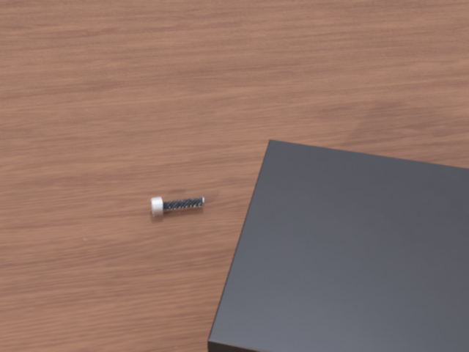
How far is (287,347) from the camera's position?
25.3cm

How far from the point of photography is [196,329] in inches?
14.63

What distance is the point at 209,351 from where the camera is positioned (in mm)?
261

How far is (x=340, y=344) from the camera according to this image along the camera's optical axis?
0.255 metres

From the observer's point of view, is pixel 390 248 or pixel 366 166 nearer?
pixel 390 248

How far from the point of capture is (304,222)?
0.314 meters

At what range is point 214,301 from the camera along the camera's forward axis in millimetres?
389

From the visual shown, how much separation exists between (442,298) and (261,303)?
87 mm

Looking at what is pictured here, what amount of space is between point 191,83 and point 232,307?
0.378 metres

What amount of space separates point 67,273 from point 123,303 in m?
0.051

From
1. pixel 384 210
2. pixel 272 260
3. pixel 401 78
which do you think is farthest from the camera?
pixel 401 78

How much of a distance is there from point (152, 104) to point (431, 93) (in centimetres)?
29.0

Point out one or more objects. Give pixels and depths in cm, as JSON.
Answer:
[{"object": "bolt", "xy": [174, 204], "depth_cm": 44.9}]

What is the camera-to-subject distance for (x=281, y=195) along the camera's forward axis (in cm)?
33.1

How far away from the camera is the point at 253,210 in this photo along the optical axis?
321mm

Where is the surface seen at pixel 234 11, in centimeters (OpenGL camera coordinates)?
(0.0, 21.5, -75.3)

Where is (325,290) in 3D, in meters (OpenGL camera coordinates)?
(0.044, -0.055, -0.278)

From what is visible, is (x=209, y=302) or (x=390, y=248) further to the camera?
(x=209, y=302)
